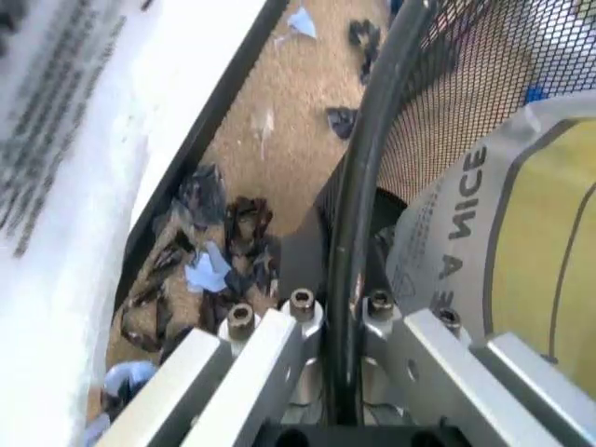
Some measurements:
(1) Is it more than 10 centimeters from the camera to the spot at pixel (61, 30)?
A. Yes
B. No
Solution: A
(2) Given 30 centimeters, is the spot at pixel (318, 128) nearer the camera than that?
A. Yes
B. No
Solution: B
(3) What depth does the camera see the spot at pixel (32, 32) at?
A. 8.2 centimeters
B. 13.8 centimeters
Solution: B
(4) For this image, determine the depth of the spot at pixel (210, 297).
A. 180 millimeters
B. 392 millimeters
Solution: B
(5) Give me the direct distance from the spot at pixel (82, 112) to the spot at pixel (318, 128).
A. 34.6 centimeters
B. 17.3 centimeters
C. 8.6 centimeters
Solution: A
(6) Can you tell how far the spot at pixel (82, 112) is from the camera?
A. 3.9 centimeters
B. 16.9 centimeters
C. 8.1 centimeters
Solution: B
